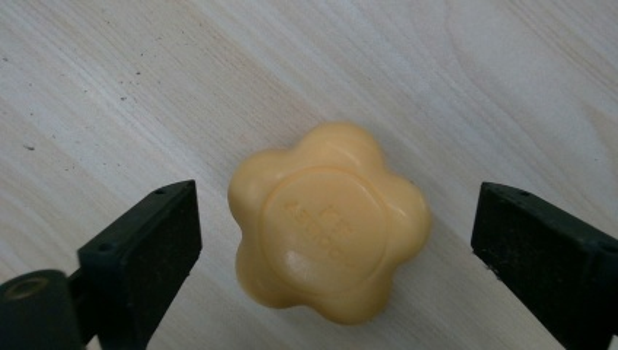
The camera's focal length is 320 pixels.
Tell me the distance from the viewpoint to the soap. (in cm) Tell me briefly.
The camera sees the soap at a depth of 9.4 cm.
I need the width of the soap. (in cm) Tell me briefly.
The real width of the soap is roughly 5.8 cm.
